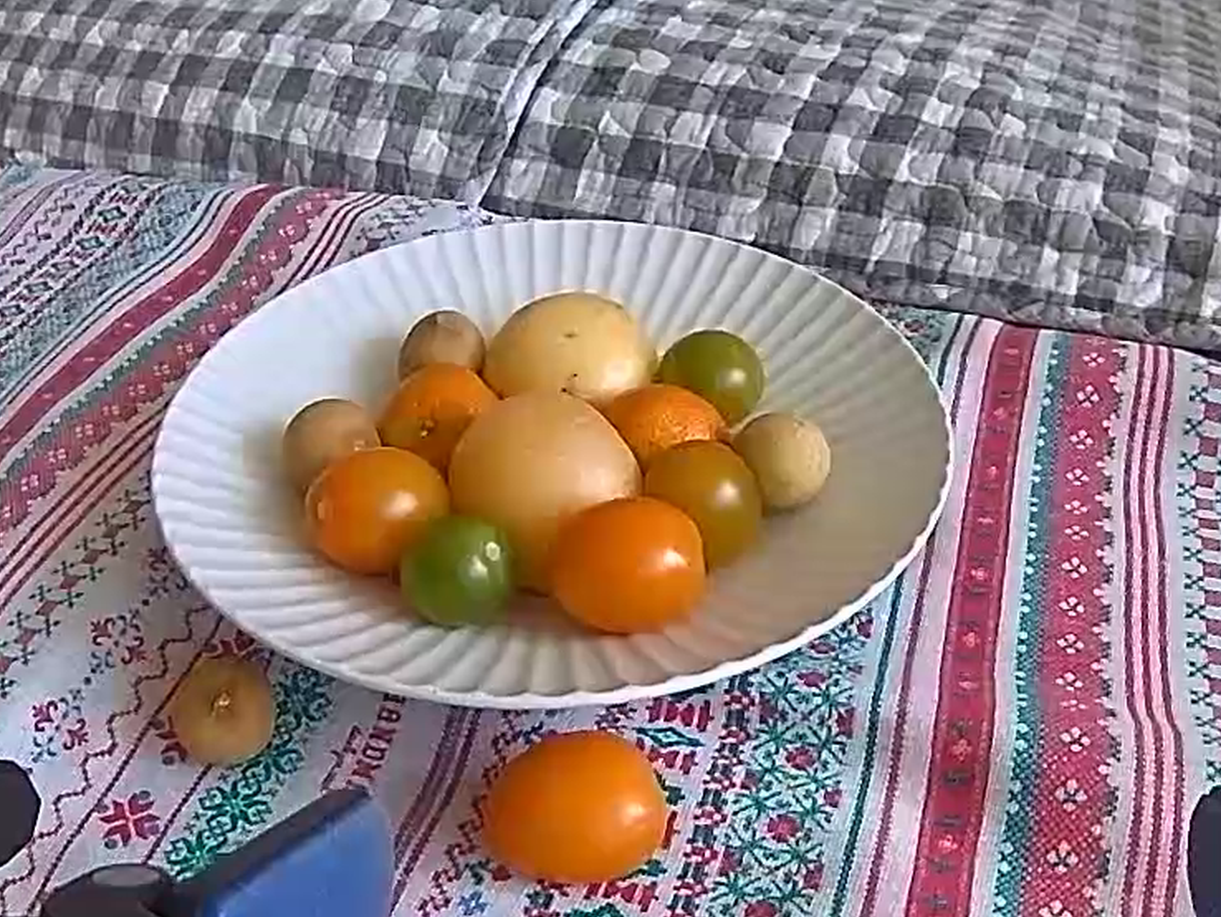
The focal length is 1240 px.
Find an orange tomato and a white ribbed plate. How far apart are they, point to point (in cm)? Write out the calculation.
Orange tomato: at (573, 810), depth ≈ 24.5 cm
White ribbed plate: at (841, 363), depth ≈ 36.2 cm
Offset across the image ≈ 12.0 cm
Depth offset = 36.2 - 24.5 = 11.7 cm
Total distance = √(offset across the image² + depth offset²) = √(12.0² + 11.7²) = 16.8 cm
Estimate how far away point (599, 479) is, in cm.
29.2
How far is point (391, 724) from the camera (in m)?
0.284
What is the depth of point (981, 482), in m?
0.368
